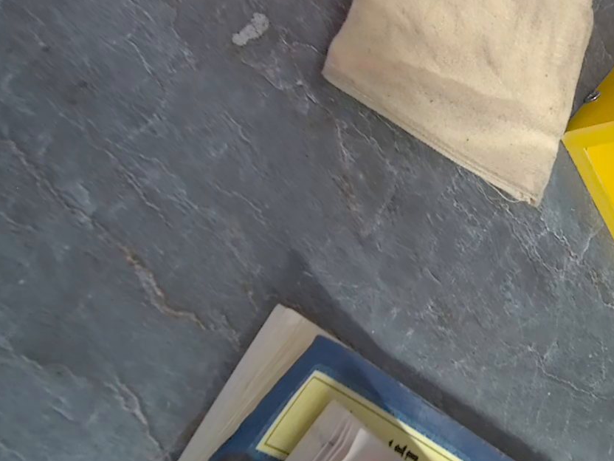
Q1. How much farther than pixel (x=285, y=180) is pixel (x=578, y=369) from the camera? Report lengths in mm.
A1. ~57 millimeters

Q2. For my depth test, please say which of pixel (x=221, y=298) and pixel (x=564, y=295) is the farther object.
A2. Pixel (x=564, y=295)

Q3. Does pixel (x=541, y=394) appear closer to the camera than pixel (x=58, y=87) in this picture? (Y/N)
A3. N

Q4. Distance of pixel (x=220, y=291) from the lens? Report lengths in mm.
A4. ~199 millimeters

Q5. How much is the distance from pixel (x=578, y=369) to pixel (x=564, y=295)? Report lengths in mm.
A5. ~42 millimeters

